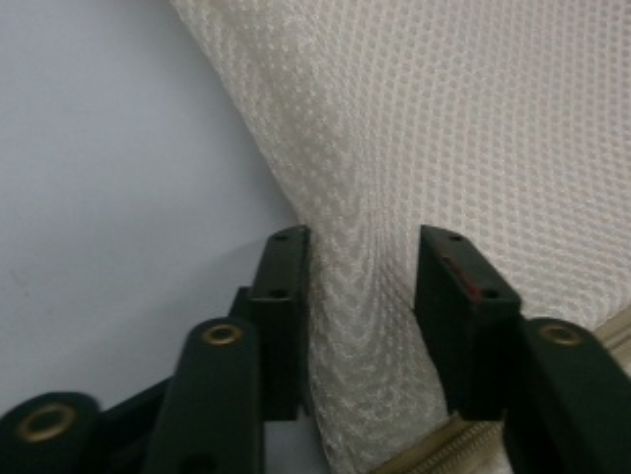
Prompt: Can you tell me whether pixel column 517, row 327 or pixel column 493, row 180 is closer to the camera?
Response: pixel column 517, row 327

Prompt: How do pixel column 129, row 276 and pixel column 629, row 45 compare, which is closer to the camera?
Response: pixel column 129, row 276

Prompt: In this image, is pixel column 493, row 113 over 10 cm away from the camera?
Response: yes

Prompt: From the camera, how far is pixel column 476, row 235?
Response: ~12.2 cm

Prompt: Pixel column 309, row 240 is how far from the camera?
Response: ~9.6 cm

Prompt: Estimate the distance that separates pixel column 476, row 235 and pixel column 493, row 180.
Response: ~2.0 cm

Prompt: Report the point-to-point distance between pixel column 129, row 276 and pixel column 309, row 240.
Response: ~4.8 cm

